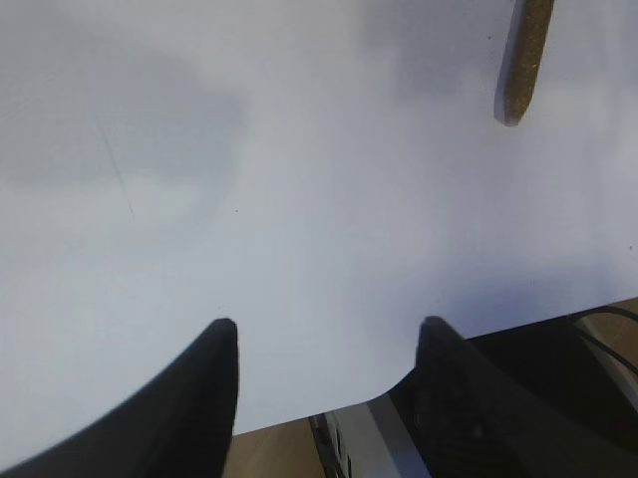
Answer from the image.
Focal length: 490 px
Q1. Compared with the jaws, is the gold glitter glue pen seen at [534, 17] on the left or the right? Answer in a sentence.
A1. In this image, the gold glitter glue pen sits on the gripper's right.

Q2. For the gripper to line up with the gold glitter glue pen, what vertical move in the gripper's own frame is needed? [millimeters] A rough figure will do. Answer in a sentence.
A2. Viewed through the wrist-mounted camera, the gold glitter glue pen is displaced vertically from the gripper's boresight by 80 mm up.

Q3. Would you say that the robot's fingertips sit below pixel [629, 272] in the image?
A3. Yes.

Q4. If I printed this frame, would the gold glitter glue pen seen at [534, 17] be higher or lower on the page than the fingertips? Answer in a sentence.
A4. In the frame, the gold glitter glue pen seen at [534, 17] appears higher than the fingertips.

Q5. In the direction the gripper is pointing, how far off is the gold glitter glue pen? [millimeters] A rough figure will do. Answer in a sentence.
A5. For the fingertips to be even with the gold glitter glue pen, the arm must advance 172 mm.

